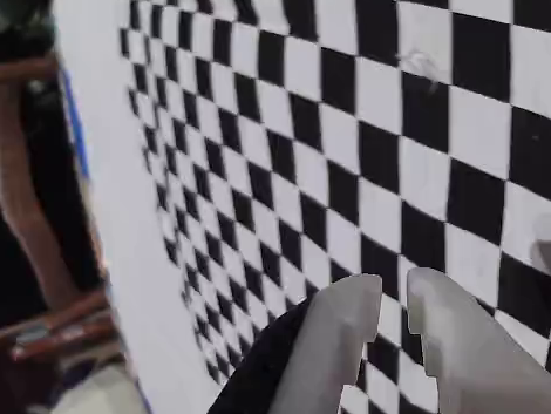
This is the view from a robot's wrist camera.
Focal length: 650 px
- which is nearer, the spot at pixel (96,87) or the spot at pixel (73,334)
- The spot at pixel (96,87).
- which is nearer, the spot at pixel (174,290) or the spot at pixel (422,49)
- The spot at pixel (422,49).
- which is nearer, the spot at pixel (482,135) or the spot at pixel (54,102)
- The spot at pixel (482,135).
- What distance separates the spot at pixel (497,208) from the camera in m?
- Approx. 0.159 m.
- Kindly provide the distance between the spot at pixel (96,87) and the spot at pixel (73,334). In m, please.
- Approx. 0.888 m.
